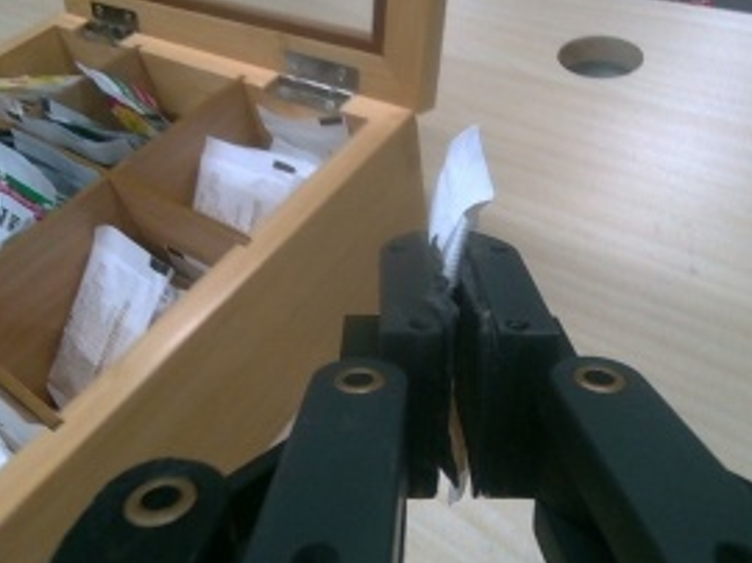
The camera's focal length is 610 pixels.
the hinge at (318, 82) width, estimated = 0.8 inches.
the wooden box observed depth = 10.3 inches.
